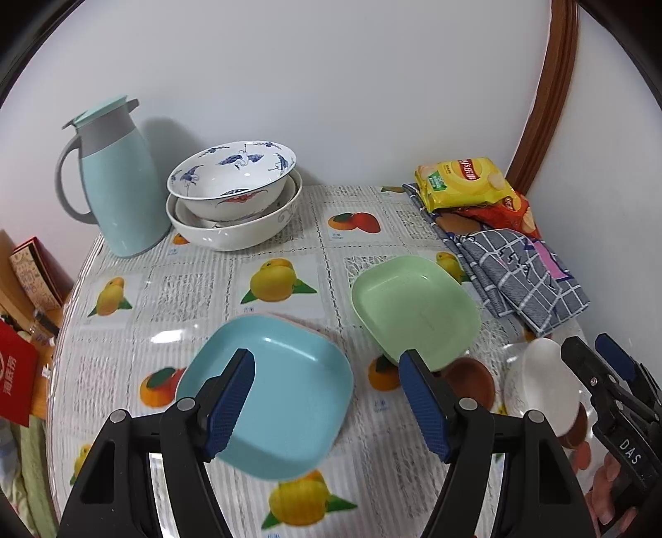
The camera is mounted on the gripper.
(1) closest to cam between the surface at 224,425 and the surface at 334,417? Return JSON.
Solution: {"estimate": "surface at 224,425"}
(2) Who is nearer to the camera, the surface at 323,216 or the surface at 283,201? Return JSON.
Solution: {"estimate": "surface at 283,201"}
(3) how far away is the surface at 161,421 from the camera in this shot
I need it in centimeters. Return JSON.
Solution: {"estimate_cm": 6.0}
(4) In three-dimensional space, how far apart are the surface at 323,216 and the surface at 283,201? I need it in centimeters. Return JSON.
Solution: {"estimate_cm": 8.4}
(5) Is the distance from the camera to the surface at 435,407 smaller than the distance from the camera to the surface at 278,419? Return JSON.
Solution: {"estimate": true}
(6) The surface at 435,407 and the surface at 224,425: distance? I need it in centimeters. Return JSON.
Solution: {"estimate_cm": 7.2}
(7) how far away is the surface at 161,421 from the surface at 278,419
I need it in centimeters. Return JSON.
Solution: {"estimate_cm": 16.1}
